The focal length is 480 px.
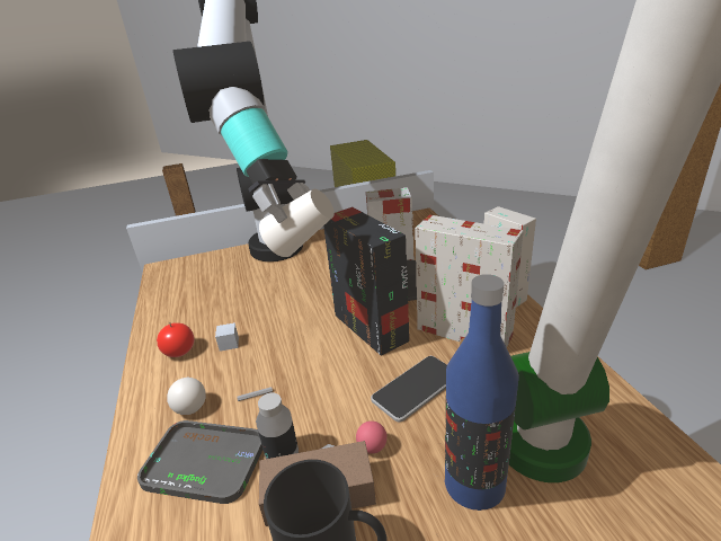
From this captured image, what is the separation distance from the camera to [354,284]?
826 mm

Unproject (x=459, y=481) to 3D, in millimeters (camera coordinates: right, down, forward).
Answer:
(117, 250, 568)

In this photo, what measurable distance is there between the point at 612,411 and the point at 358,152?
2.124m

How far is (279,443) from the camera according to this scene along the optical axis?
2.074 ft

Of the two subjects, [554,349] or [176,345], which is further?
[176,345]

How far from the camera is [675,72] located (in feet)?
1.035

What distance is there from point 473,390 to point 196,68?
557mm

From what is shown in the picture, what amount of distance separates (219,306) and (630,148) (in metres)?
0.840

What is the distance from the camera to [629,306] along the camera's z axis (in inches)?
95.50

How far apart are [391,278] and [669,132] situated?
47.9cm

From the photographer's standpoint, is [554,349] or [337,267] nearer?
[554,349]

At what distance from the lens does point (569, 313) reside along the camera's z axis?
1.558ft

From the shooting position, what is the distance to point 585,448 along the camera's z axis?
603mm

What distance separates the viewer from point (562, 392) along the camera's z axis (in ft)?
1.792

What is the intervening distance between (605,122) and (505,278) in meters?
0.394

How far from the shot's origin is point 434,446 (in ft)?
2.179

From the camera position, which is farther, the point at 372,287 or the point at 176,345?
the point at 176,345

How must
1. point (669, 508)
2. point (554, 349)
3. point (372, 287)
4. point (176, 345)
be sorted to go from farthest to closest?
point (176, 345) → point (372, 287) → point (669, 508) → point (554, 349)

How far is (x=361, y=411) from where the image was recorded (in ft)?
2.392

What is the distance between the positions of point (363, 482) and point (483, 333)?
0.810 ft

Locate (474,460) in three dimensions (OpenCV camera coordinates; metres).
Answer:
(0.127, 0.212, 0.536)

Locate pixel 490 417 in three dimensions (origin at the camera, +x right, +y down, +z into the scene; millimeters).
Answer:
(135, 153, 499)

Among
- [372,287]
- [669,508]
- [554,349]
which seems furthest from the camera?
[372,287]
